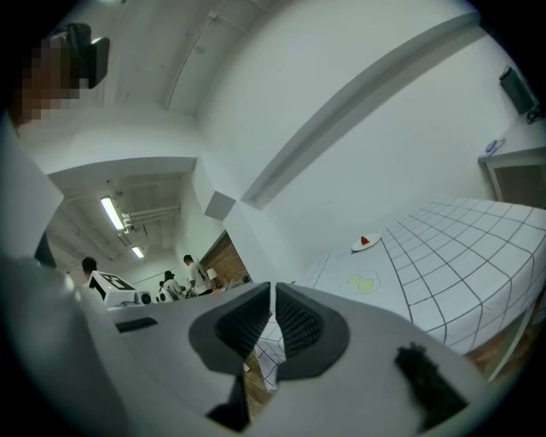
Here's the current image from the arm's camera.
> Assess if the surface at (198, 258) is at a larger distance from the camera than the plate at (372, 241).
yes
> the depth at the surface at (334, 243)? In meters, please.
0.810 meters
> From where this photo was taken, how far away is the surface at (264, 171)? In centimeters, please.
97.0 centimeters
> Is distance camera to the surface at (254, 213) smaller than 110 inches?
yes
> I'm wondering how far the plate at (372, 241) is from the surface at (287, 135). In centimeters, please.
86.6 centimeters
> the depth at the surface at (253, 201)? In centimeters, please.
120.5 centimeters
